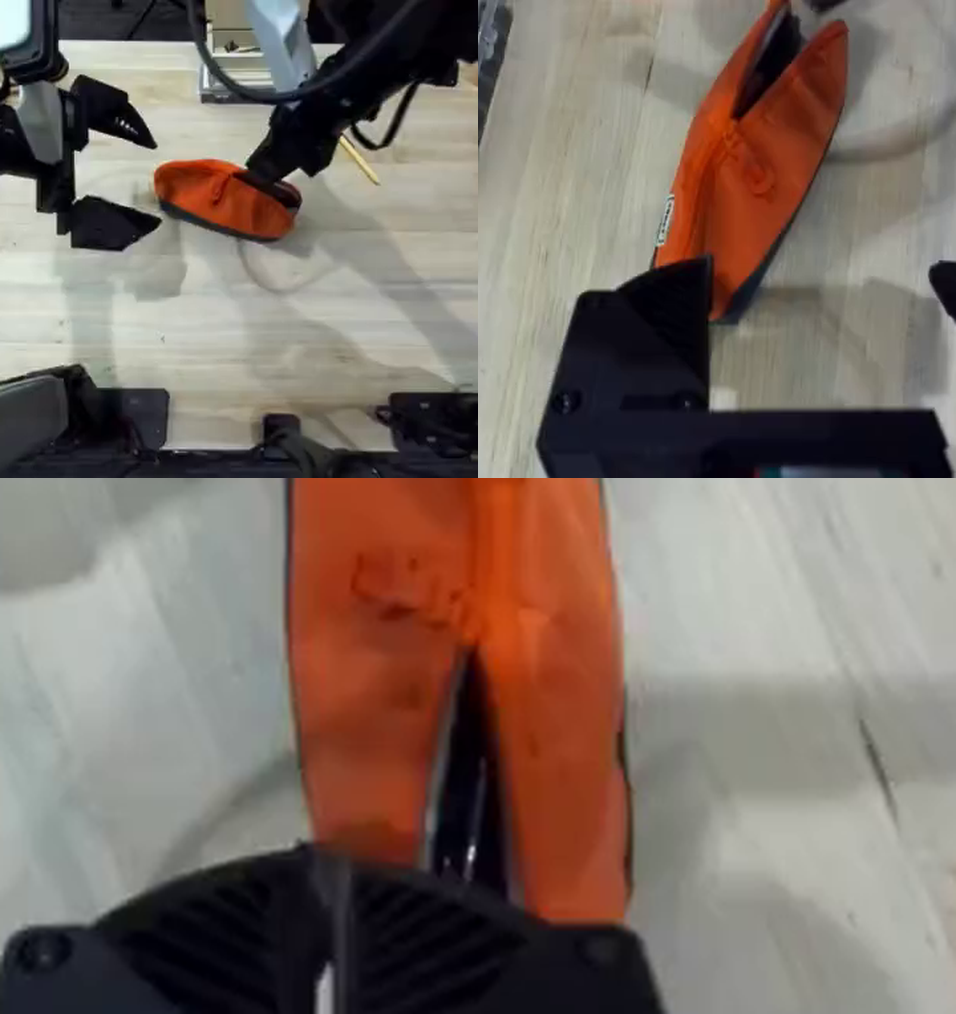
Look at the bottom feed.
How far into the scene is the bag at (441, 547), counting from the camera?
About 10.8 inches.
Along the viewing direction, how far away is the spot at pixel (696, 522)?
About 13.8 inches.
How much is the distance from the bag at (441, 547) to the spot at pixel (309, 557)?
About 2.1 inches.
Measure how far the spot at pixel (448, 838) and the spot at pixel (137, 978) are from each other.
About 4.6 inches.
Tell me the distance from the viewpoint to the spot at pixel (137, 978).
About 6.0 inches.
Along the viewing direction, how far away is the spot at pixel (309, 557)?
About 12.2 inches.
